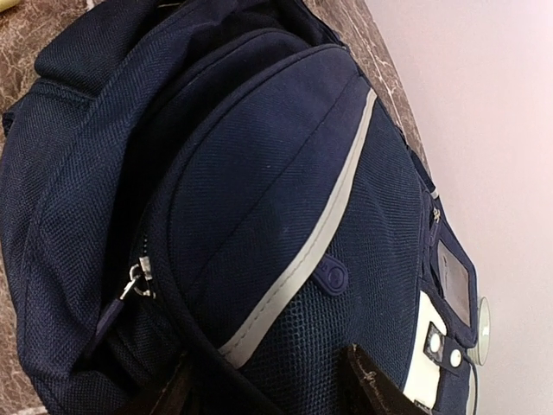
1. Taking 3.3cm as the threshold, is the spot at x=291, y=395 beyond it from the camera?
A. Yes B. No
A
